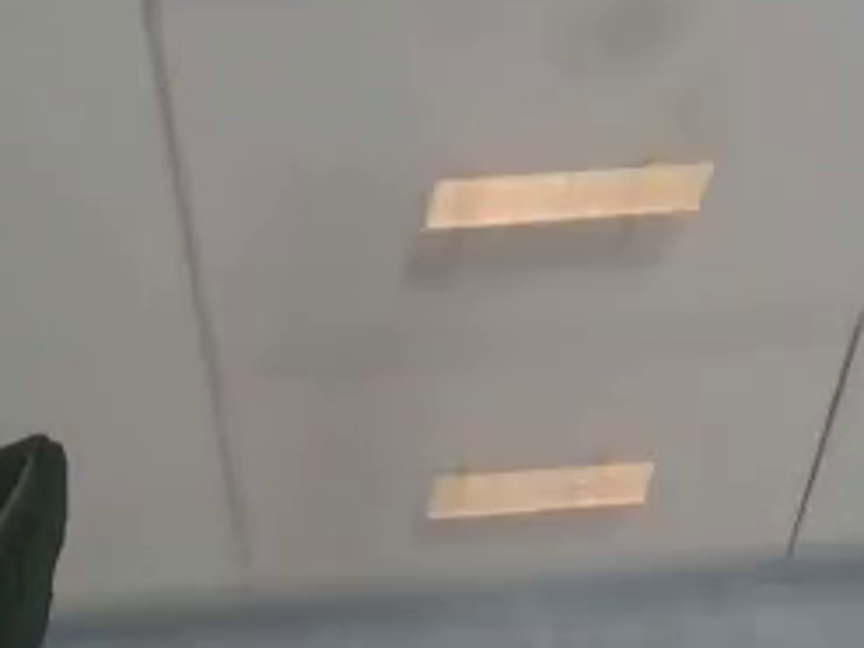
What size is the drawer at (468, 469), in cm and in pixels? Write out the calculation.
Actual size ≈ 41.5 cm
Endpoints: (242, 487), (814, 443)
Size in pixels = √((814 − 242)² + (487 − 443)²) = 574 px
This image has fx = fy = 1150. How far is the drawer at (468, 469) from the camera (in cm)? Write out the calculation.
Distance = focal length × actual size / size in pixels = 1150 × 41.5 / 574 = 83.1 cm
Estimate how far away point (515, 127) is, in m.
0.63
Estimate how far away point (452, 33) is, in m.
0.58
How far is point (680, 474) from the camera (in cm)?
84.6
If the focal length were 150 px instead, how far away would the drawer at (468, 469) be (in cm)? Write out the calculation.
Distance = focal length × actual size / size in pixels = 150 × 41.5 / 574 = 10.8 cm
